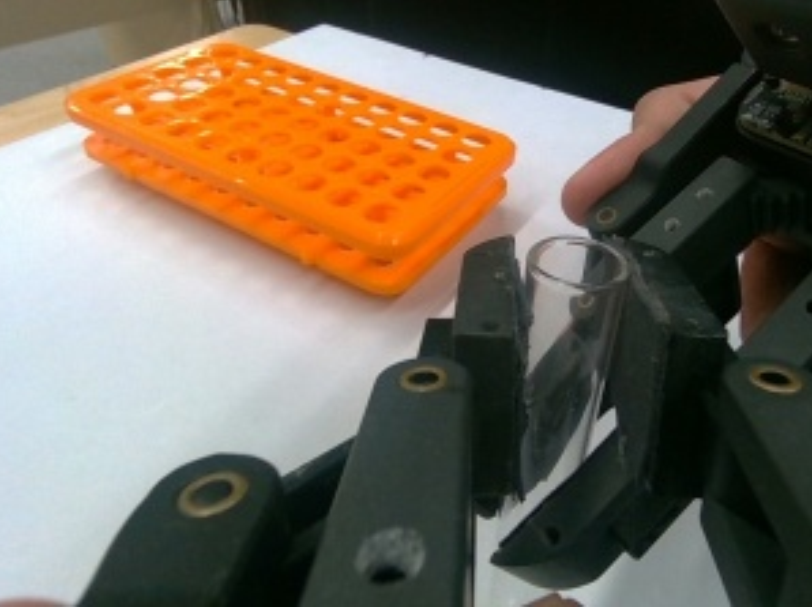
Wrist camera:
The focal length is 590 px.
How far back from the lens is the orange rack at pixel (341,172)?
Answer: 12 inches
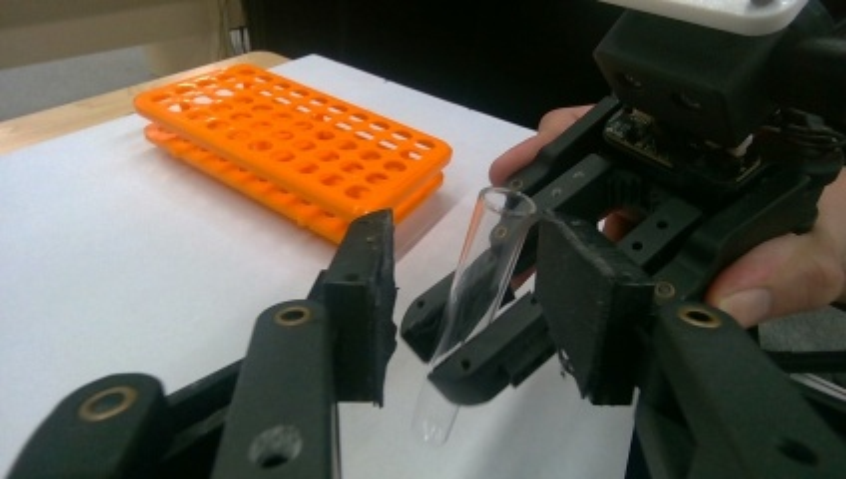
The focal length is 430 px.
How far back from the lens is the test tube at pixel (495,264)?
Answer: 4 inches
